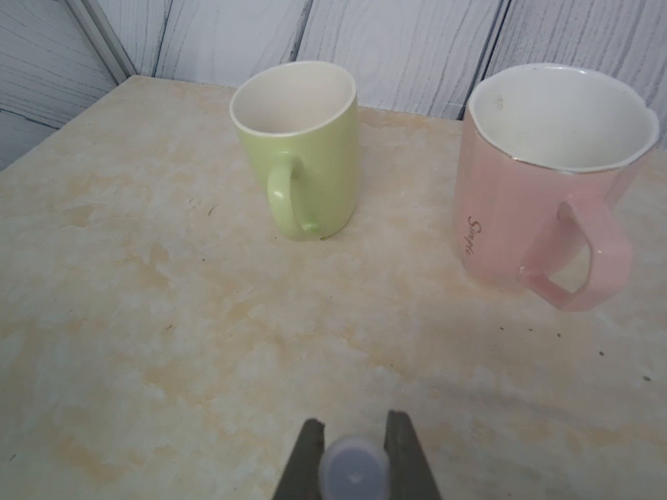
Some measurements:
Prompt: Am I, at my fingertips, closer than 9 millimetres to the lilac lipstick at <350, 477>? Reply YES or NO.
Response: NO.

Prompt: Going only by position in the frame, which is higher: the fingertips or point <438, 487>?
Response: The fingertips.

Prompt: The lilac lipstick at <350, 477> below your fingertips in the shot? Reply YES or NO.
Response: YES.

